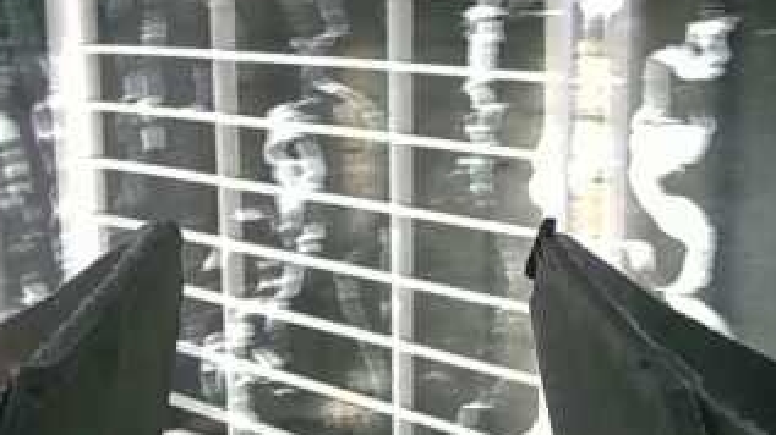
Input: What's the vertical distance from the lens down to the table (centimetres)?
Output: 33.8
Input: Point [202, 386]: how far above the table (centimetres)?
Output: 0.0
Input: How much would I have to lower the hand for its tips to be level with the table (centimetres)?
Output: 21.9
